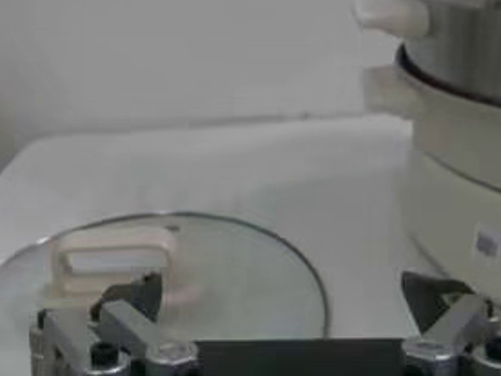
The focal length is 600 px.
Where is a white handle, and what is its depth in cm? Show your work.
Position in the image: (394, 13)
Edge pixels: (353, 13), (427, 13)
Size in the image = 427 - 353 = 74 px
True size ~ 4.8 cm
Distance = focal length * true size / size in the image = 600 * 4.8 / 74 = 38.9 cm
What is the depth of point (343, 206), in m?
0.55
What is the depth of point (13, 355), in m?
0.40
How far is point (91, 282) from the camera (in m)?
0.41
